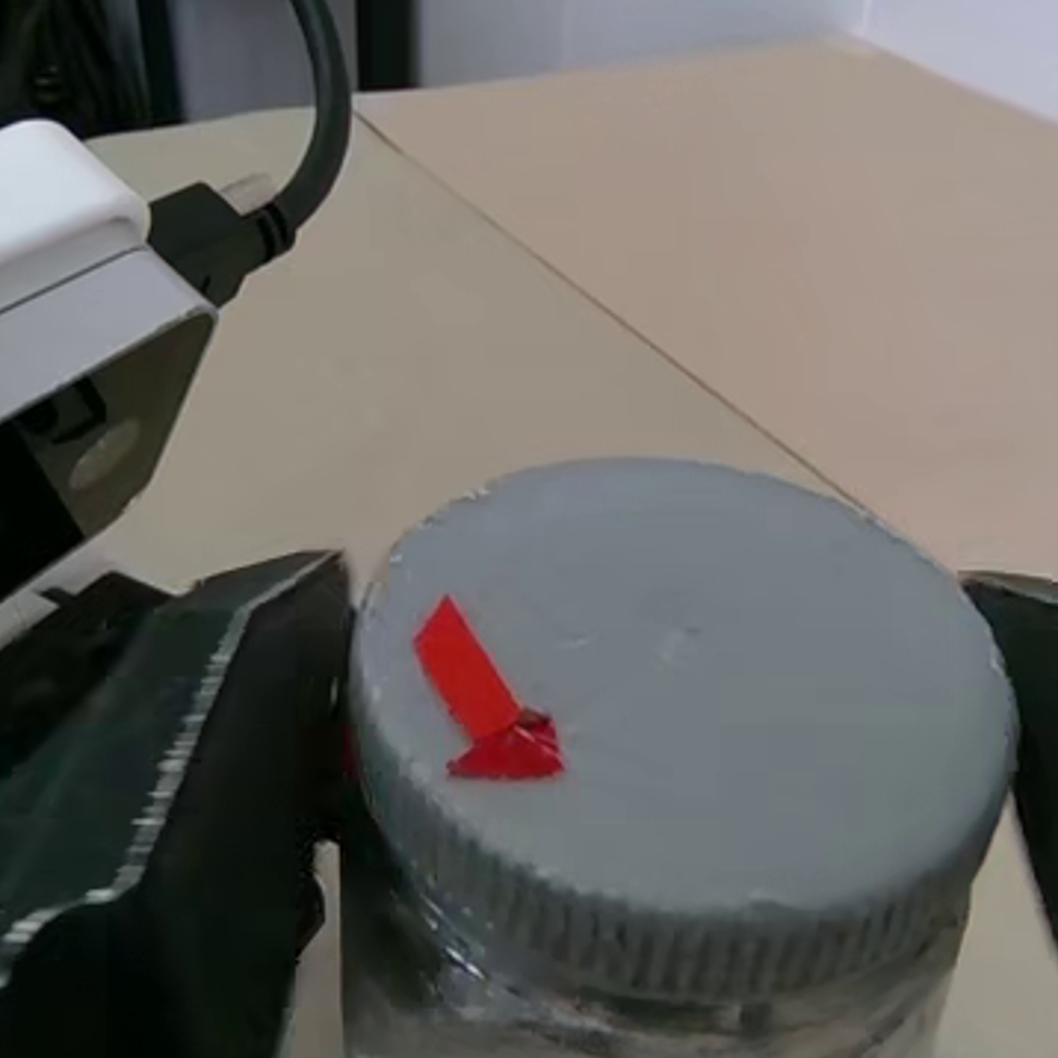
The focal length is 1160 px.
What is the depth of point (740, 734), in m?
0.075
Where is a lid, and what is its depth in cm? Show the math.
Position in the image: (684, 722)
Edge pixels: (353, 708), (1010, 754)
Apparent size = sqrt((1010 - 353)^2 + (754 - 708)^2) = 659 px
Physical size: about 4.4 cm
Depth = focal length * physical size / apparent size = 1160 * 4.4 / 659 = 7.7 cm
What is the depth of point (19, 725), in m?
0.152
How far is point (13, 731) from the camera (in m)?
0.151
